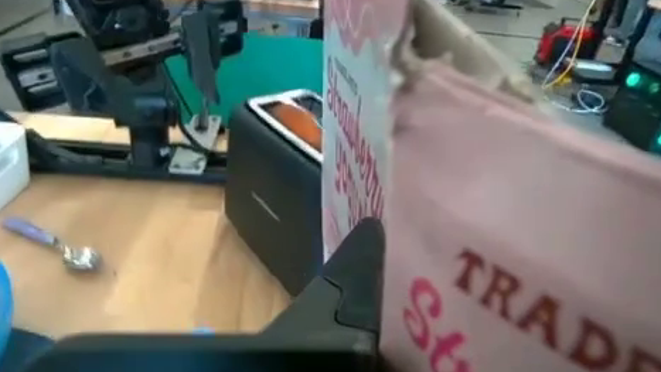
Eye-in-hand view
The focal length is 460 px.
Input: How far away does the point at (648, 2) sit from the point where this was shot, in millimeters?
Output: I'd estimate 3029 millimeters.
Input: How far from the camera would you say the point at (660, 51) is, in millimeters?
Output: It's about 3107 millimeters away.
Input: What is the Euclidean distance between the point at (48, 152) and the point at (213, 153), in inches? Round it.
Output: Around 9 inches.
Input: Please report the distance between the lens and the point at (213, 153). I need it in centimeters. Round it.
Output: Its depth is about 73 centimeters.
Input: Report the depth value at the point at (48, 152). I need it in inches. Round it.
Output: 26 inches.
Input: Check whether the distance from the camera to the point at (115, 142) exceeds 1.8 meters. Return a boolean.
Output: False
